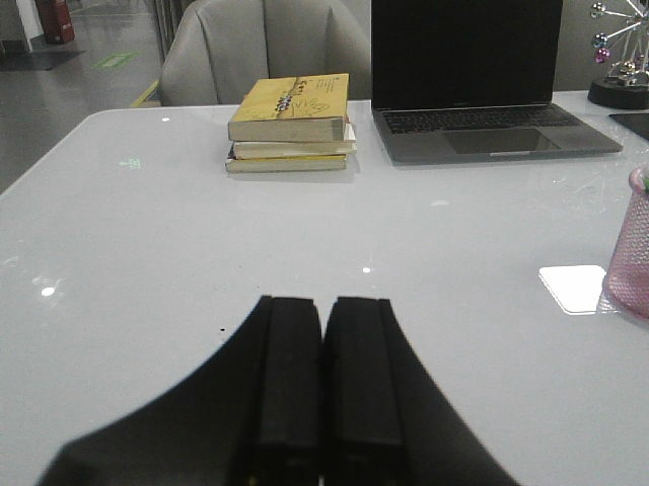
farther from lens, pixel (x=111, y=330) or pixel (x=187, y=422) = pixel (x=111, y=330)
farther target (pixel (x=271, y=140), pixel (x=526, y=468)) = pixel (x=271, y=140)
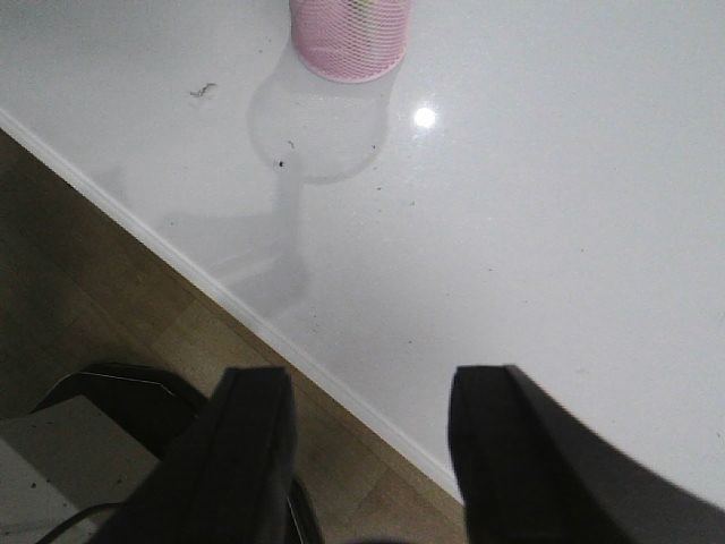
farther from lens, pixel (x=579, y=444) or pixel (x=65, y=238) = pixel (x=65, y=238)
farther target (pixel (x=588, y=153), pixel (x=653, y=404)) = pixel (x=588, y=153)
